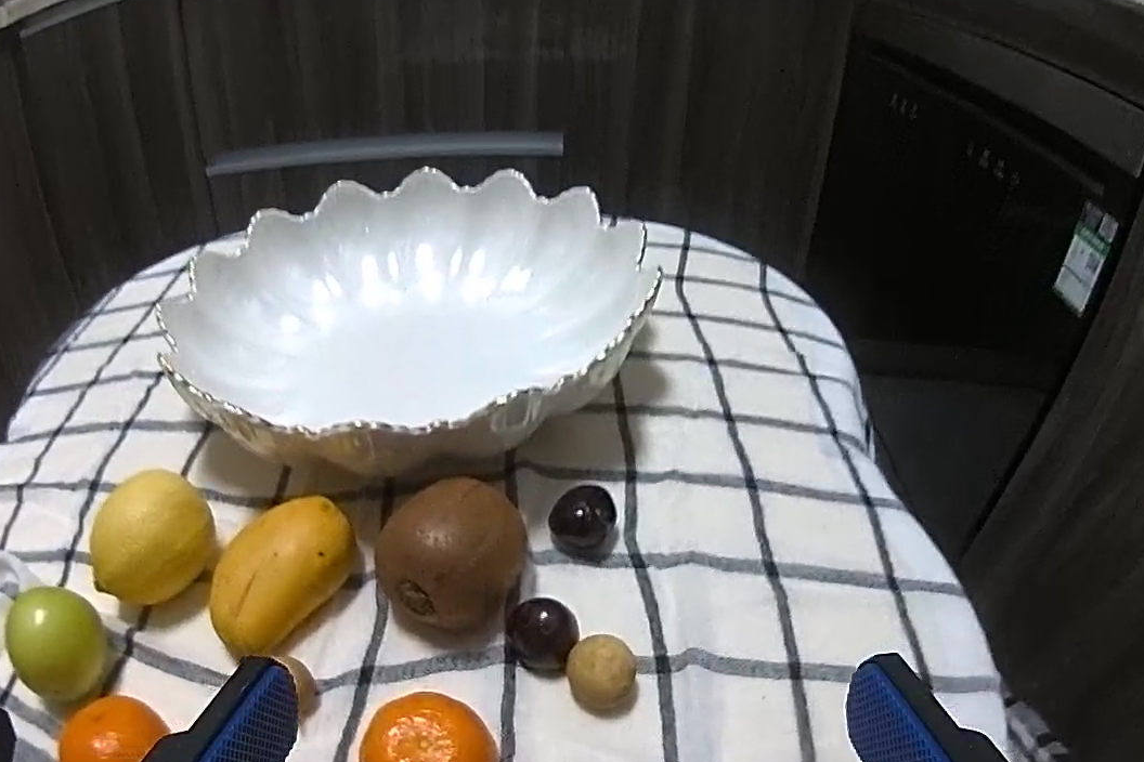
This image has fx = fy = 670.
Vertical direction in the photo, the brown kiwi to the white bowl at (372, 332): up.
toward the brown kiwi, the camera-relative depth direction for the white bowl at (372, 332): closer
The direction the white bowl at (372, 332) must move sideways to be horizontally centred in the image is right.
